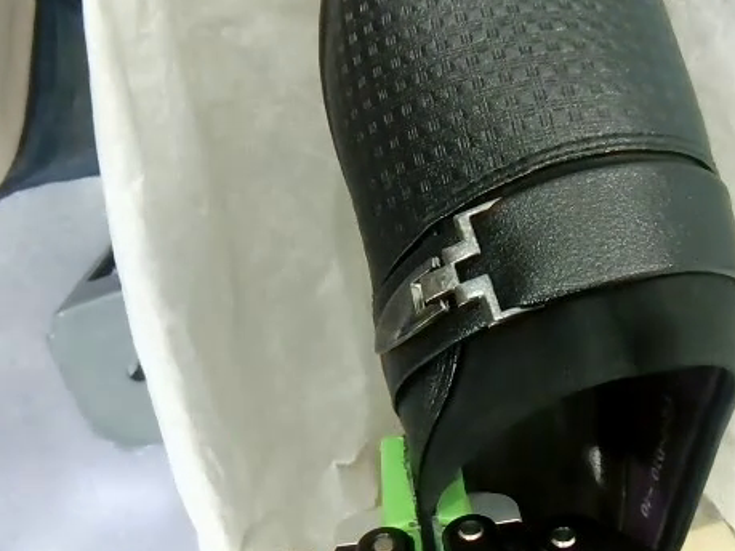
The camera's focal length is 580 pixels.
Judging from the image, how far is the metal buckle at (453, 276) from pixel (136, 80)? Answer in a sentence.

The segment joining the metal buckle at (453, 276) and pixel (136, 80) has a length of 9.7 centimeters.

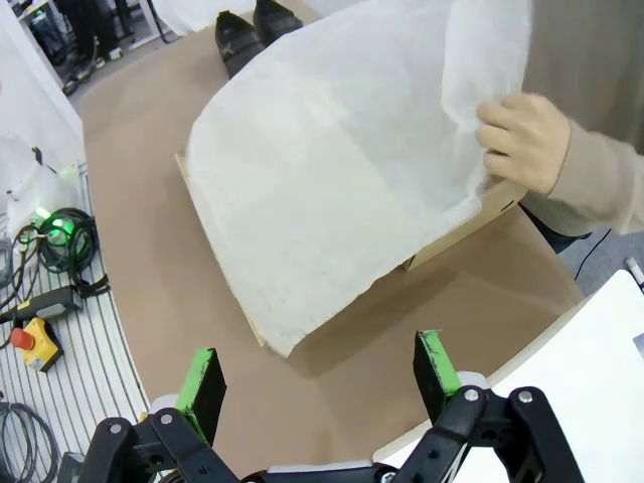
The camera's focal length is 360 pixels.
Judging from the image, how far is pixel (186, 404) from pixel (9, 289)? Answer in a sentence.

The segment joining pixel (186, 404) and pixel (9, 289) has a length of 82.5 centimeters.

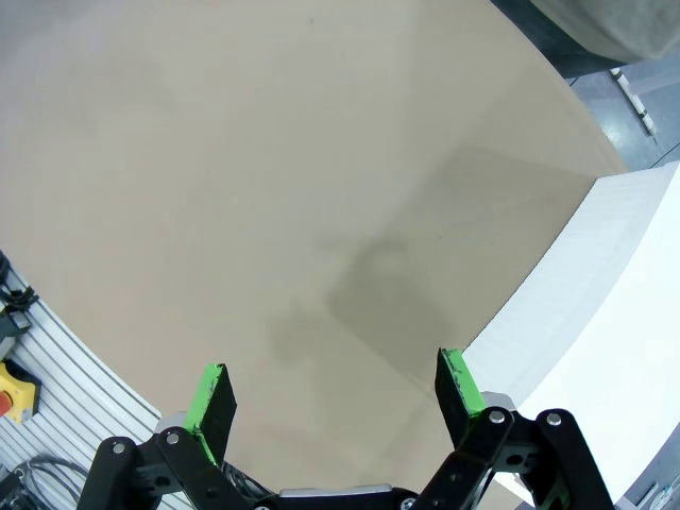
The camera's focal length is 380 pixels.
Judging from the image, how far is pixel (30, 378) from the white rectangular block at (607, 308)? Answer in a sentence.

The segment joining pixel (30, 378) and the white rectangular block at (607, 308) has a length of 76.6 centimeters.

